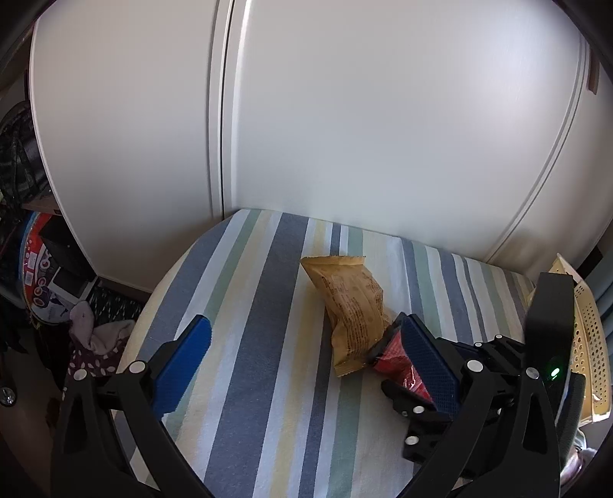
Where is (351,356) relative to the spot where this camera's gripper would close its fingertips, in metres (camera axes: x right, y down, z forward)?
(0.036, 0.040, 0.029)

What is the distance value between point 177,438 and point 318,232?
25.2 centimetres

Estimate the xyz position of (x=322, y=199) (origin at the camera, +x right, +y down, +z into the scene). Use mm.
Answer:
(23, -65, 281)

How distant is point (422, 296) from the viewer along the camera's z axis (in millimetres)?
239

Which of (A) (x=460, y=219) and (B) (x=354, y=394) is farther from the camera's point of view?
(A) (x=460, y=219)

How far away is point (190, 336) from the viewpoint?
84mm

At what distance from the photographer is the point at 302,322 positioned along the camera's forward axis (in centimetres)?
19.8

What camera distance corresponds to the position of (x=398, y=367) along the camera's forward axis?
0.161 m

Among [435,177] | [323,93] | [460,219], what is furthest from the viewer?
[460,219]

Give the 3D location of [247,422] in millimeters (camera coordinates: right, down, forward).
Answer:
(-39, 120, 133)

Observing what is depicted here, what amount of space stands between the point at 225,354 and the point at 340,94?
253mm

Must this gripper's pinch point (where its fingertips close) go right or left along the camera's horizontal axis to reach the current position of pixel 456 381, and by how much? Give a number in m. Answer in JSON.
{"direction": "right", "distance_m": 0.050}

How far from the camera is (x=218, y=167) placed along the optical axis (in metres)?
0.253

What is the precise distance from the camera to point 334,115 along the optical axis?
0.208 meters

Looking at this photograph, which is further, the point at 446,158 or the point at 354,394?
the point at 446,158

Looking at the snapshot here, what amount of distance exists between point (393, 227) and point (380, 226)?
1.9 centimetres

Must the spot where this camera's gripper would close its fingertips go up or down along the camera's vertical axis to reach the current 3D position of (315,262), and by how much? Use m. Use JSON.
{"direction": "up", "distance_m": 0.027}

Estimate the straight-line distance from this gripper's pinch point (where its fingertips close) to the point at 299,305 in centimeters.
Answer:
8.0

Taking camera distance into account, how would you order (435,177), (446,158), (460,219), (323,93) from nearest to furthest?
(323,93) < (446,158) < (435,177) < (460,219)

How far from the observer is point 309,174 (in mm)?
259

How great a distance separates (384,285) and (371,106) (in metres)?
0.186

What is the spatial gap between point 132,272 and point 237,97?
43.5 cm

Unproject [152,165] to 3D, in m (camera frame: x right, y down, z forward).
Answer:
(-0.196, -0.114, 0.249)

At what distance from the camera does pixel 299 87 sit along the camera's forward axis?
0.189 m

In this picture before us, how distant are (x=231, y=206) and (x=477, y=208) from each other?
0.334m

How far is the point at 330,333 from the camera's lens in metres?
0.195

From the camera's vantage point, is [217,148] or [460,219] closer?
[217,148]
